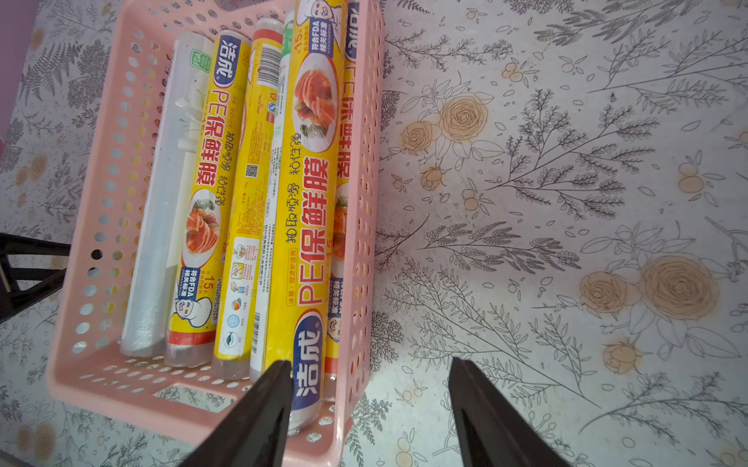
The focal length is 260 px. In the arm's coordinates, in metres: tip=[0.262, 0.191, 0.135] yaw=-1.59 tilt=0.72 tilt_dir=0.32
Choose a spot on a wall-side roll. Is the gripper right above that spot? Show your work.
Wall-side roll: pixel (344, 121)
Going straight down, the gripper lands at: (413, 330)
Gap right in the image: about -0.043 m
Gap up in the image: about 0.148 m
Image right, in the arm's axes = (cos(yaw), sin(yaw)) = (cos(-1.59), sin(-1.59)) = (-0.019, -1.000)
Image up, in the arm's axes = (-sin(yaw), cos(yaw)) = (1.000, -0.019)
Move = gap right * image right + gap up * image up = -0.043 * (-0.019, -1.000) + 0.148 * (1.000, -0.019) = (0.149, 0.040) m
Target = tip + move = (0.262, 0.191) + (0.149, 0.040) = (0.411, 0.231) m
Distance to move = sqrt(0.149^2 + 0.040^2) = 0.154 m
Lined up (within 0.02 m)? 0.154 >= 0.02, so no
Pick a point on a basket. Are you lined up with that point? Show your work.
Basket: pixel (67, 366)
Going straight down, the gripper lands at: (413, 330)
Gap right in the image: about -0.279 m
Gap up in the image: about -0.032 m
Image right, in the arm's axes = (cos(yaw), sin(yaw)) = (cos(-1.59), sin(-1.59)) = (-0.019, -1.000)
Image up, in the arm's axes = (-sin(yaw), cos(yaw)) = (1.000, -0.019)
Move = gap right * image right + gap up * image up = -0.279 * (-0.019, -1.000) + (-0.032) * (1.000, -0.019) = (-0.027, 0.280) m
Target = tip + move = (0.262, 0.191) + (-0.027, 0.280) = (0.235, 0.471) m
Distance to move = sqrt((-0.027)^2 + 0.280^2) = 0.281 m
Lined up (within 0.02 m)? 0.281 >= 0.02, so no
